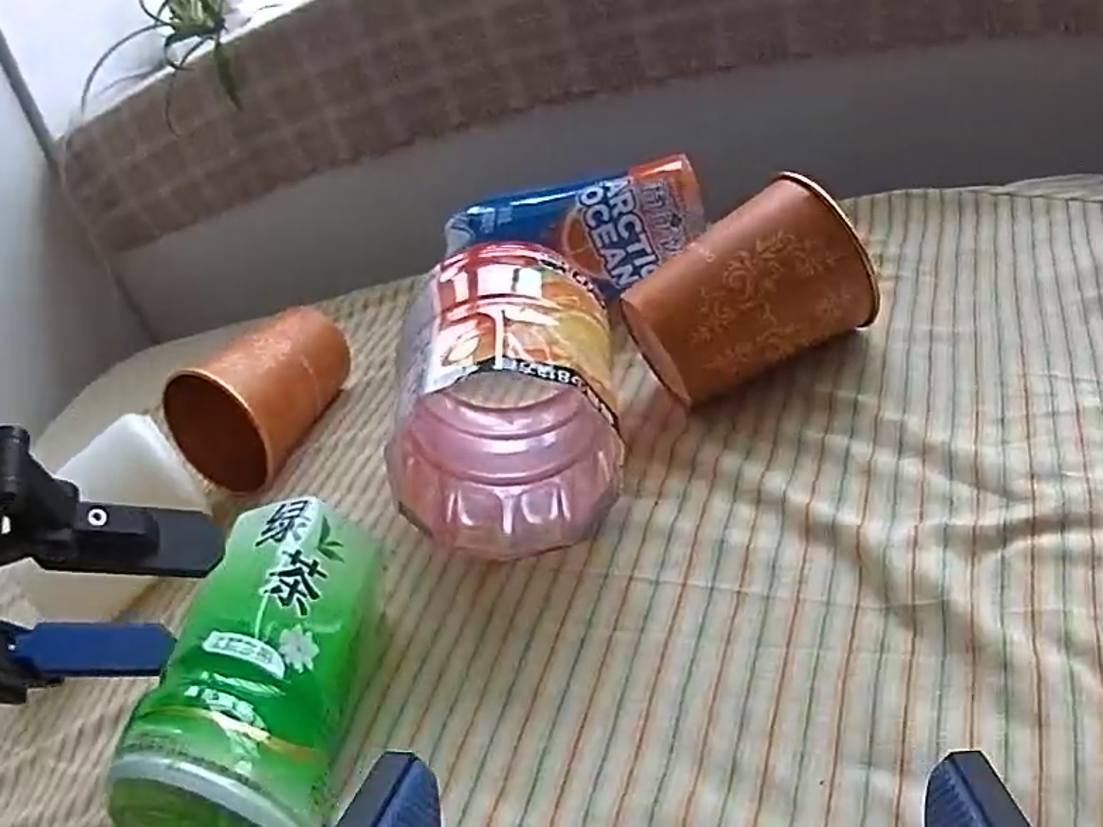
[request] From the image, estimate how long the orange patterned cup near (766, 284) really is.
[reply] ~91 millimeters
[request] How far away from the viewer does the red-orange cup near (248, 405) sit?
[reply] ~348 millimeters
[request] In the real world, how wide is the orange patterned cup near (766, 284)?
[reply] ~58 millimeters
